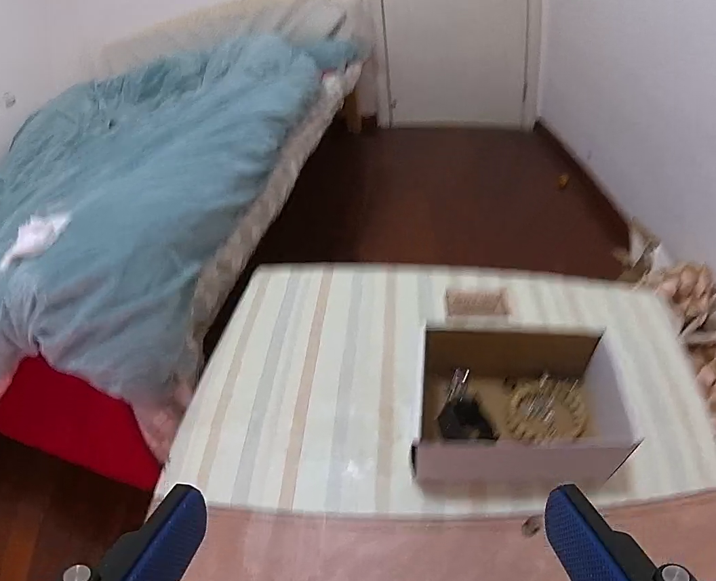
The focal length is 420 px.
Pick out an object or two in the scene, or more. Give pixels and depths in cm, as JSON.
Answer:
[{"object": "cardboard box", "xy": [519, 459], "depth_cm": 27.4}]

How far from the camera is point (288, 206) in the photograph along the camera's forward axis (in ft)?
5.436

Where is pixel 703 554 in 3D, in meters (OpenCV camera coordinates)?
(0.307, 0.213, 0.212)

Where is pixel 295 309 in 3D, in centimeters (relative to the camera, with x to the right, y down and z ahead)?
(-7.5, 2.2, 49.8)

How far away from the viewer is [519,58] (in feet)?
6.487

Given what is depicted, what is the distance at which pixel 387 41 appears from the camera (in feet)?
6.598

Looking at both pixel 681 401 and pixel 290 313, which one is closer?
pixel 681 401

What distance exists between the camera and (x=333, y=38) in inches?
74.30

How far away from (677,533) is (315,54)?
6.514 ft

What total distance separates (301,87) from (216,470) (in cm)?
103.2

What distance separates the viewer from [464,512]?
11.42 inches

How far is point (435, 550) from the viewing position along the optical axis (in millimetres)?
268

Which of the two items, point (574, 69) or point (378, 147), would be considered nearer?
point (574, 69)

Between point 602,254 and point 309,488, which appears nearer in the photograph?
point 309,488

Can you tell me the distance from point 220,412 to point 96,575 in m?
0.352

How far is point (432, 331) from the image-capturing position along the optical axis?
36.3cm

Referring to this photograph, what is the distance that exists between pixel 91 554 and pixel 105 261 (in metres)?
0.719

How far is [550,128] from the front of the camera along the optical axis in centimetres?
203.6
